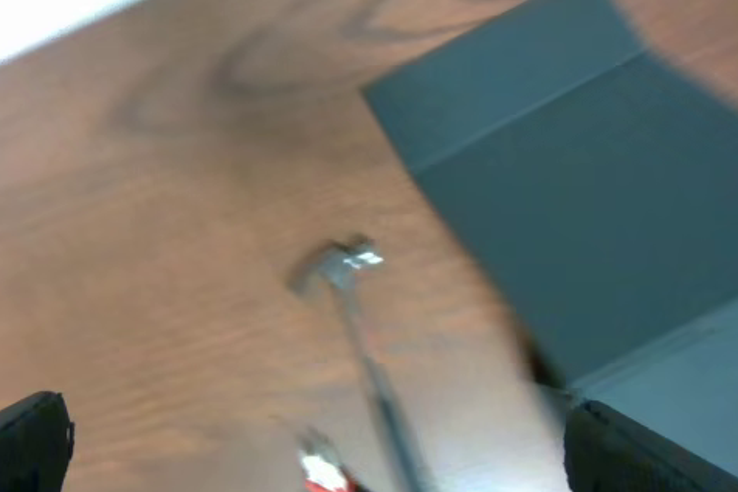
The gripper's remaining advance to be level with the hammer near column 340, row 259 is twenty-five centimetres.
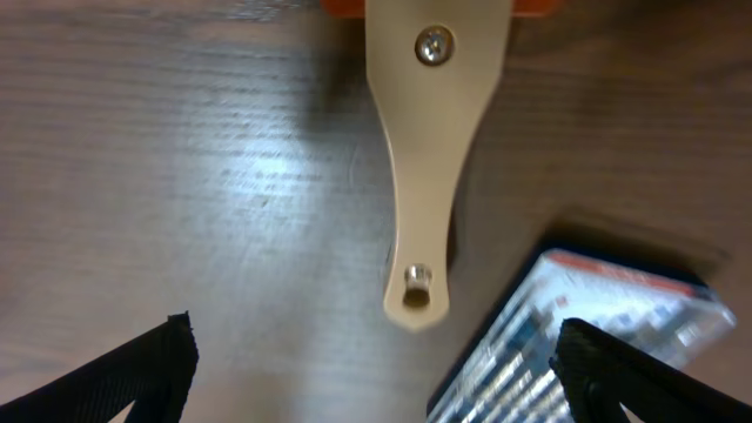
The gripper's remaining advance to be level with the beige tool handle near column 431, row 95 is three centimetres.
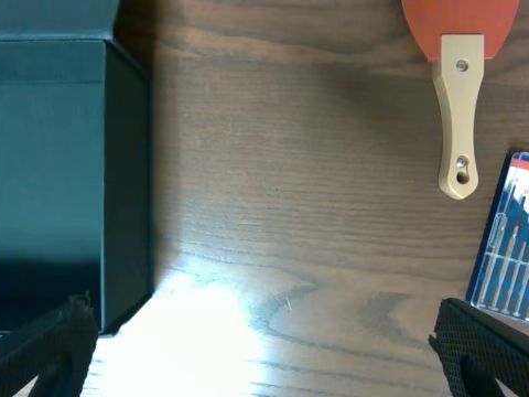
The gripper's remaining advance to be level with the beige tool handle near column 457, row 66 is twenty-two centimetres.
